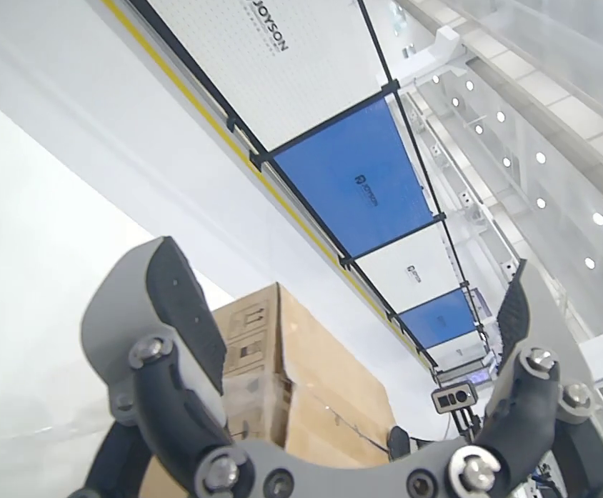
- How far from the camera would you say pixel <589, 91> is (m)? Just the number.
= 7.07
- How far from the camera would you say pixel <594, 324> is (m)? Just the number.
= 7.27
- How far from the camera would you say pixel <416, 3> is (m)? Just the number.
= 8.72
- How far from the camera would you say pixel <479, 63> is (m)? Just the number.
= 9.31
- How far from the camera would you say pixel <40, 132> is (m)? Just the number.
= 1.14
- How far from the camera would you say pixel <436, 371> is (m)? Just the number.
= 5.92
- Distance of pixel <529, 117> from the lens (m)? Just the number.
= 8.29
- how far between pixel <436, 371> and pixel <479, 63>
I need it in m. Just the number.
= 8.93
